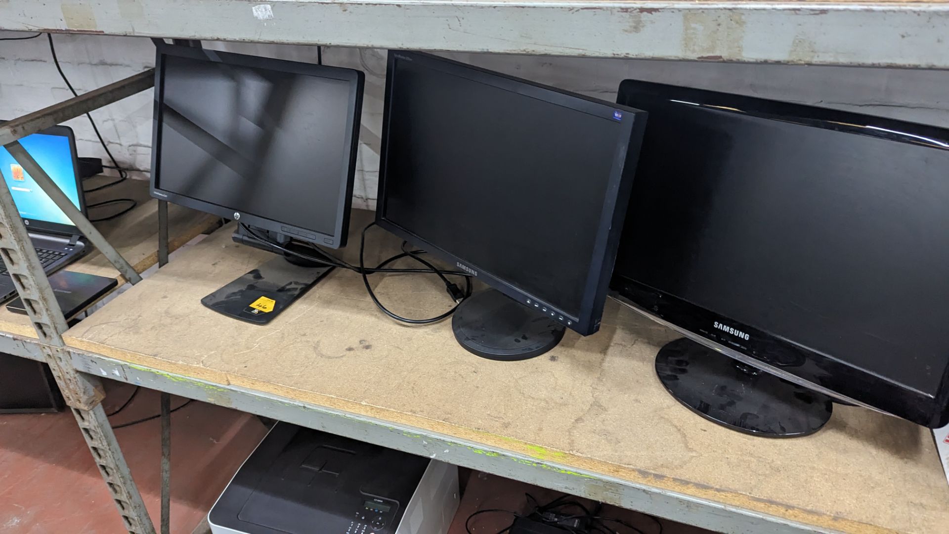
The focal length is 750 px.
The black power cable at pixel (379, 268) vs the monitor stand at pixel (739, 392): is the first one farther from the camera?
Yes.
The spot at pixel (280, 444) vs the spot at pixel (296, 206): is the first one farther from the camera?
Yes.
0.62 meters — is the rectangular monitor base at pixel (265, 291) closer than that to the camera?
No.
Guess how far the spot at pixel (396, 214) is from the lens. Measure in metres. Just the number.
1.30
